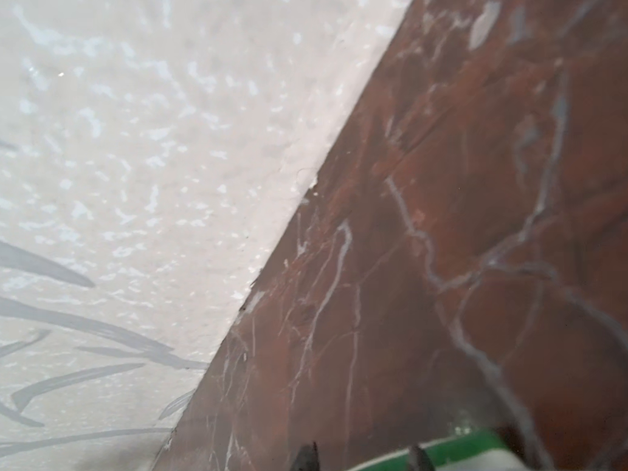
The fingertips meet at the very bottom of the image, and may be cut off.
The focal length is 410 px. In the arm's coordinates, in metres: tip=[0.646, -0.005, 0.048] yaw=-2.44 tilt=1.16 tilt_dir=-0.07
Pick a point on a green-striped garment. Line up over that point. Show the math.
Green-striped garment: at (455, 446)
Spot straight below the gripper: (450, 447)
Error right in the image: about 0.007 m
Error up in the image: about 0.002 m
Image right, in the arm's axes = (cos(yaw), sin(yaw)) = (cos(-2.44), sin(-2.44)) = (-0.764, -0.645)
Image up, in the arm's axes = (-sin(yaw), cos(yaw)) = (0.645, -0.764)
Move = error right * image right + error up * image up = 0.007 * (-0.764, -0.645) + 0.002 * (0.645, -0.764) = (-0.004, -0.006) m
Target = tip + move = (0.646, -0.005) + (-0.004, -0.006) = (0.642, -0.011) m
Distance to move = sqrt((-0.004)^2 + (-0.006)^2) = 0.007 m
Already lined up (within 0.02 m)? 0.007 < 0.02, so yes
